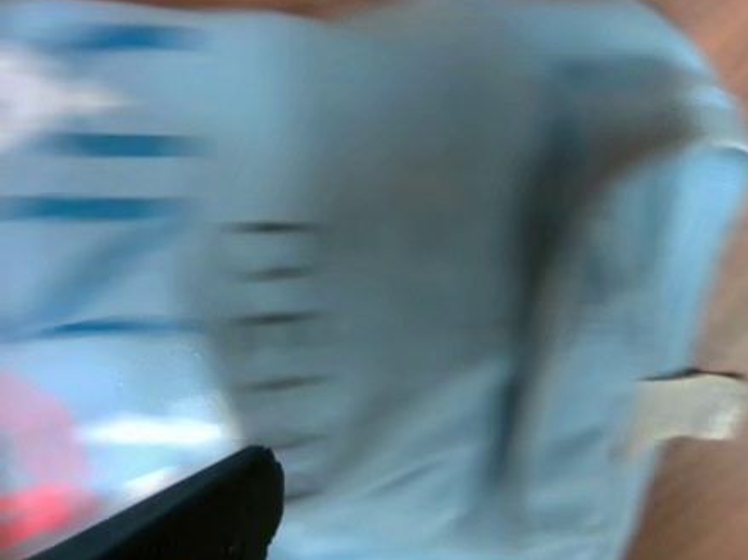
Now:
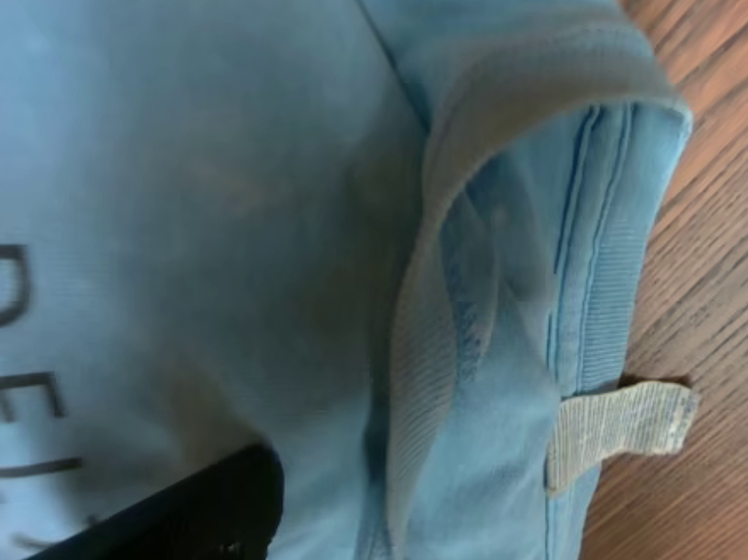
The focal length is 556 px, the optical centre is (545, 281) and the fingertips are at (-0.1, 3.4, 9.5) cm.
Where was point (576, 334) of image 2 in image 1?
[654, 329]
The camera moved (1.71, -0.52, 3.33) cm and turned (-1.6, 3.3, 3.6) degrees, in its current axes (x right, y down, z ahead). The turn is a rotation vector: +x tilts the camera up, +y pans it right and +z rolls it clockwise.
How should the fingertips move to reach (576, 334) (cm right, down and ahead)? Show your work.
In image 1: (654, 329)
Lens distortion: small
Corrected for the turn = (654, 329) rotated by (1.6, -3.3, -3.6) degrees = (623, 307)
Parallax in x = 623 - 576 = 47 px
Pixels from centre = 623 - 545 = 78 px
Depth = (focal length × move right - pixels from centre × move ahead) / parallax = (556 × 1.71 - 78 × 3.33) / 47 = (950.76 - 259.74) / 47 = 691.02 / 47 = 14.7 cm
Right of the camera = (x - centre x) × depth / focal length = (576 - 545) × 14.7 / 556 = 0.8 cm
Down from the camera = (y - centre y) × depth / focal length = (334 - 281) × 14.7 / 556 = 1.4 cm
Offset = (right, down, depth) - fingertips = (0.8, 1.4, 14.7) - (-0.1, 3.4, 9.5) = (0.9, -2.0, 5.2) cm
Is that point where the fingertips would close? no
